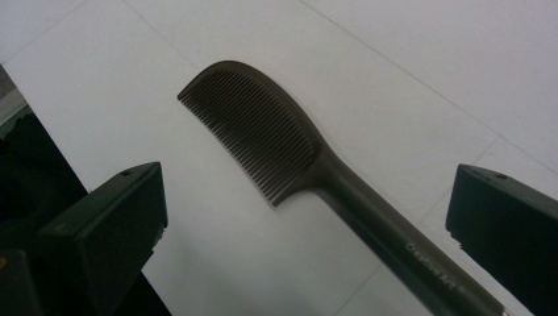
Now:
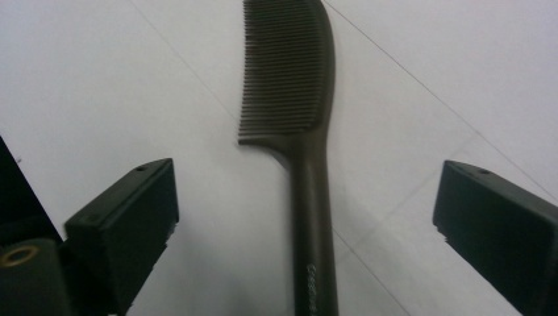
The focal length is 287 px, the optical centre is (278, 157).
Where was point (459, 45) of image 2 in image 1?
[473, 56]
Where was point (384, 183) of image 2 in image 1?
[416, 188]
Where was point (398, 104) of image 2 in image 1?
[421, 115]
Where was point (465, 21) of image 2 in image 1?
[476, 35]
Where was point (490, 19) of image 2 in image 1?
[499, 30]
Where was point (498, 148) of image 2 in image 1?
[521, 148]
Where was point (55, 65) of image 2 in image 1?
[113, 106]
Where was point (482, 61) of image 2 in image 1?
[496, 69]
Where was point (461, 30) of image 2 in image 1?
[473, 43]
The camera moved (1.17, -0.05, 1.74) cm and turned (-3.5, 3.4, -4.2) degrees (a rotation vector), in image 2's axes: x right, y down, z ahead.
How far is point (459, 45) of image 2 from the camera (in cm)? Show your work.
In image 1: (473, 56)
Lens distortion: small
With the camera's turn undone = (473, 56) rotated by (3.5, -3.4, 4.2) degrees = (460, 54)
Parallax in y = 54 - 45 = 9 px, too small to triangulate
Depth ~ 16.6 cm
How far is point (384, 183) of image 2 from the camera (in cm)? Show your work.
In image 1: (416, 188)
Lens distortion: small
With the camera's turn undone = (416, 188) rotated by (3.5, -3.4, 4.2) degrees = (393, 179)
Parallax in x = 393 - 384 = 9 px, too small to triangulate
Depth ~ 14.7 cm
